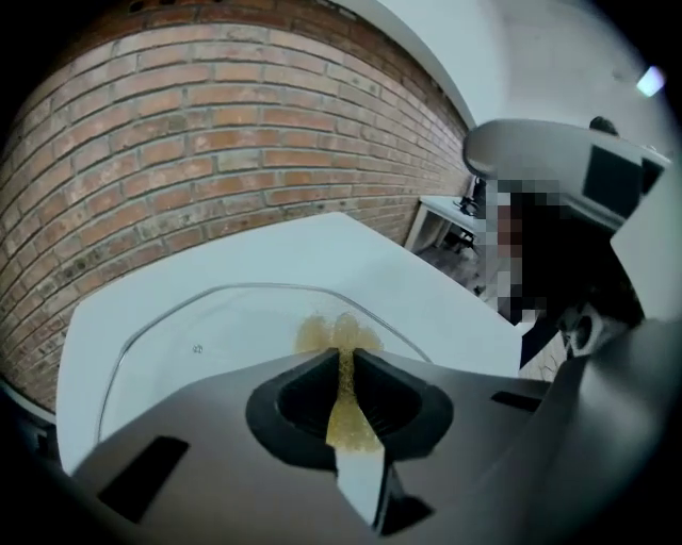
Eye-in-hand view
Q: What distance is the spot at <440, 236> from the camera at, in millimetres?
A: The distance between the lens and the spot at <440, 236> is 2012 mm.
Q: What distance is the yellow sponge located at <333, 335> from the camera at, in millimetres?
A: The distance between the lens and the yellow sponge located at <333, 335> is 118 mm.
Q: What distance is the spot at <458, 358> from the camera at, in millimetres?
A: The distance between the lens and the spot at <458, 358> is 181 mm.
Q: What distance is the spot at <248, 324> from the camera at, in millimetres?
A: The distance between the lens and the spot at <248, 324> is 188 mm.
